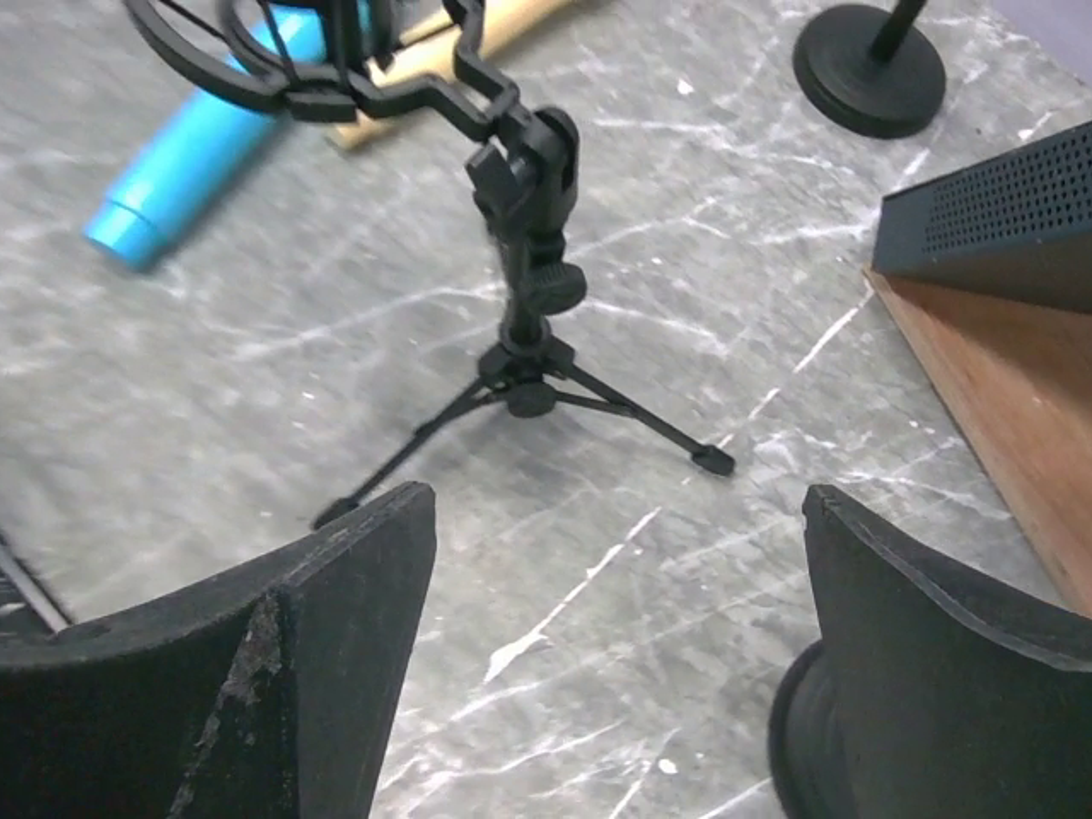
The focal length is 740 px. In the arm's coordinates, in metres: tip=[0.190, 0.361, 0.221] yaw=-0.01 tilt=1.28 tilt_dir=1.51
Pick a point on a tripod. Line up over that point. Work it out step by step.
Tripod: pixel (522, 180)
Going straight down, the gripper lands at: (554, 624)
Error right in the image ≈ -0.025 m
Error up in the image ≈ 0.095 m
Image right, in the arm's axes = (cos(yaw), sin(yaw)) = (cos(-0.01), sin(-0.01)) = (1.000, -0.010)
Image up, in the arm's axes = (-sin(yaw), cos(yaw)) = (0.010, 1.000)
Move = error right × image right + error up × image up = -0.025 × (1.000, -0.010) + 0.095 × (0.010, 1.000) = (-0.024, 0.095) m
Goal = tip + move = (0.190, 0.361) + (-0.024, 0.095) = (0.166, 0.456) m
Distance to move = √((-0.024)² + 0.095²) = 0.098 m
Lined up before the move (within 0.02 m)? 0.098 ≥ 0.02, so no
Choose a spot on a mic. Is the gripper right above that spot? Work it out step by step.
Mic: pixel (321, 92)
Going straight down, the gripper lands at: (554, 624)
Error right in the image ≈ -0.077 m
Error up in the image ≈ 0.108 m
Image right, in the arm's axes = (cos(yaw), sin(yaw)) = (cos(-0.01), sin(-0.01)) = (1.000, -0.010)
Image up, in the arm's axes = (-sin(yaw), cos(yaw)) = (0.010, 1.000)
Move = error right × image right + error up × image up = -0.077 × (1.000, -0.010) + 0.108 × (0.010, 1.000) = (-0.076, 0.109) m
Goal = tip + move = (0.190, 0.361) + (-0.076, 0.109) = (0.114, 0.470) m
Distance to move = √((-0.076)² + 0.109²) = 0.133 m
Lined up (within 0.02 m)? 0.133 ≥ 0.02, so no
